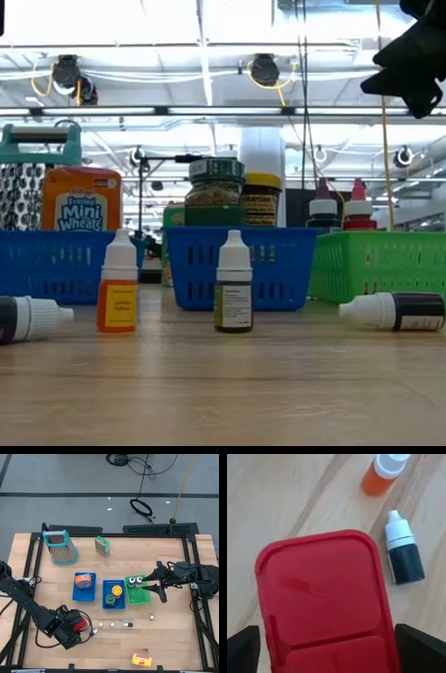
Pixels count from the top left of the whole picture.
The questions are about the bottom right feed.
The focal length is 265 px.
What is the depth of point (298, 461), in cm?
18.6
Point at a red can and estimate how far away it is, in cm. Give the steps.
Pixel: (328, 622)
Edges: (265, 634), (389, 612)
Apparent span = √((389 − 265)² + (634 − 612)²) = 126 px
Physical span ≈ 4.6 cm
Depth = focal length × physical span ÷ apparent span = 265 × 4.6 ÷ 126 = 9.7 cm
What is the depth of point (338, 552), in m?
0.10
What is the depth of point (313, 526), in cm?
18.4
